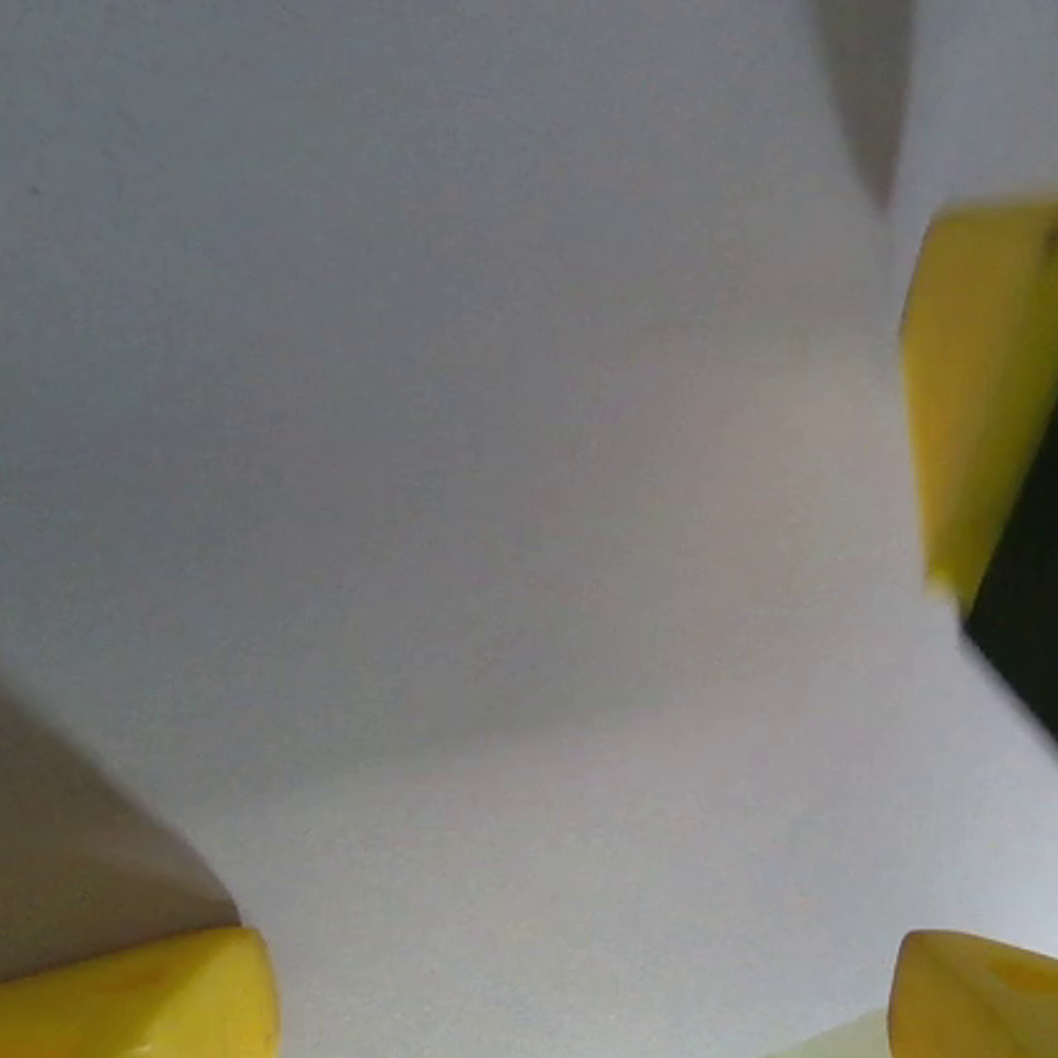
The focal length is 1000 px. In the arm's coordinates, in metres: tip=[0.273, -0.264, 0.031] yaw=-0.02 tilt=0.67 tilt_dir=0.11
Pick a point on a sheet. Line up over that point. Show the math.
Sheet: at (486, 506)
Spot straight below the gripper: (476, 884)
Error right in the image ≈ 0.002 m
Error up in the image ≈ 0.042 m
Image right, in the arm's axes = (cos(yaw), sin(yaw)) = (cos(-0.02), sin(-0.02)) = (1.000, -0.020)
Image up, in the arm's axes = (-sin(yaw), cos(yaw)) = (0.020, 1.000)
Move = error right × image right + error up × image up = 0.002 × (1.000, -0.020) + 0.042 × (0.020, 1.000) = (0.003, 0.042) m
Goal = tip + move = (0.273, -0.264) + (0.003, 0.042) = (0.276, -0.222) m
Distance to move = √(0.003² + 0.042²) = 0.042 m
Lined up before the move (within 0.02 m)? 0.042 ≥ 0.02, so no
